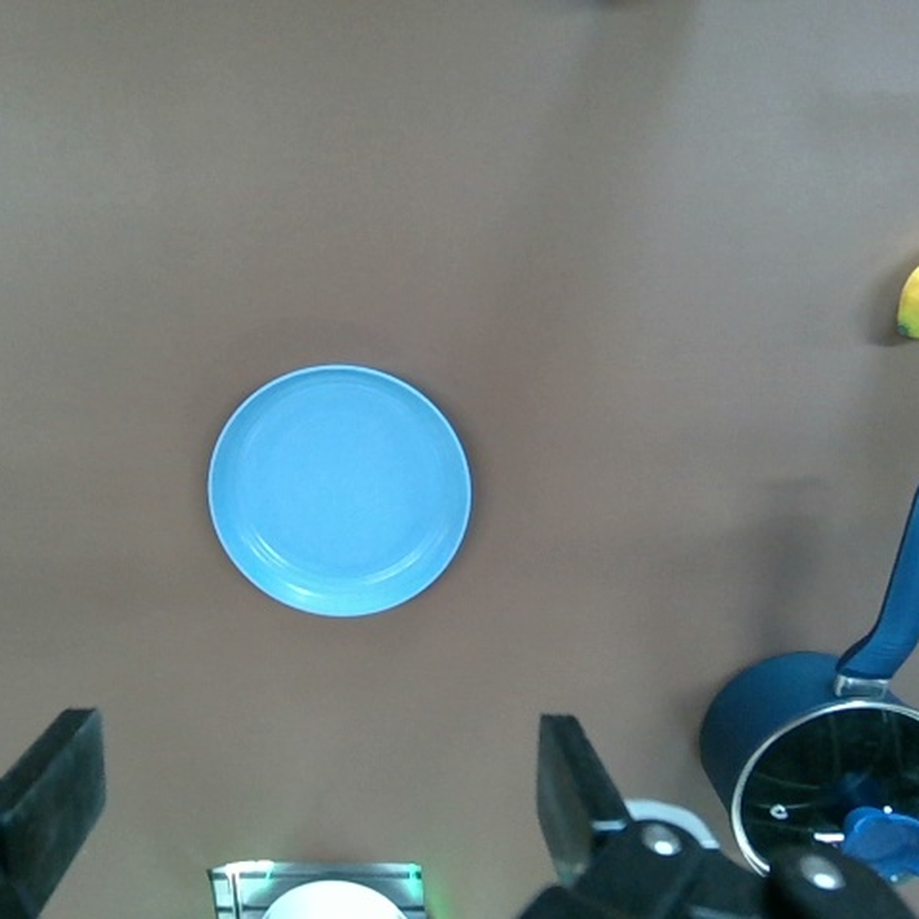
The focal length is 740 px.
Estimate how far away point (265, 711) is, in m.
0.64
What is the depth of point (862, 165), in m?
0.51
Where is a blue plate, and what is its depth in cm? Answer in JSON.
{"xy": [339, 470], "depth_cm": 57.3}
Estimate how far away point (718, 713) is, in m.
0.60
